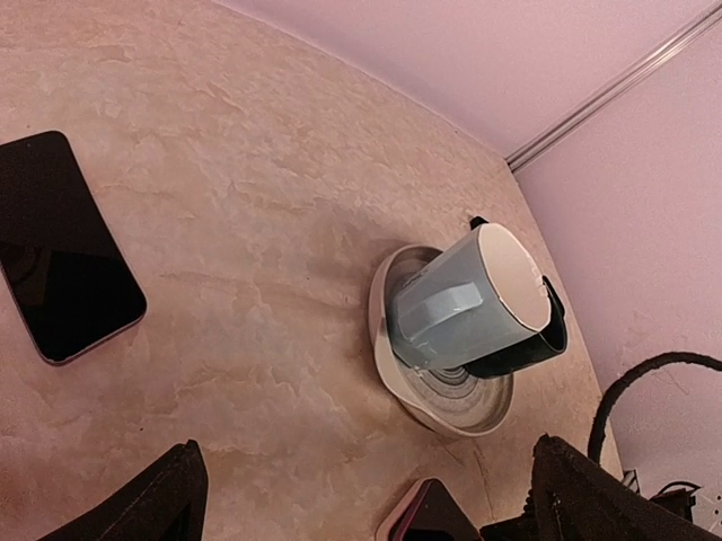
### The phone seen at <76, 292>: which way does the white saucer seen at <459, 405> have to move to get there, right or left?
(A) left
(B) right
(A) left

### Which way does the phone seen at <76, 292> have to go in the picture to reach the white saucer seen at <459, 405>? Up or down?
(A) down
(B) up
(A) down

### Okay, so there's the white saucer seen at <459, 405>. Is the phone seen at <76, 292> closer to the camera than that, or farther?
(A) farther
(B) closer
(B) closer

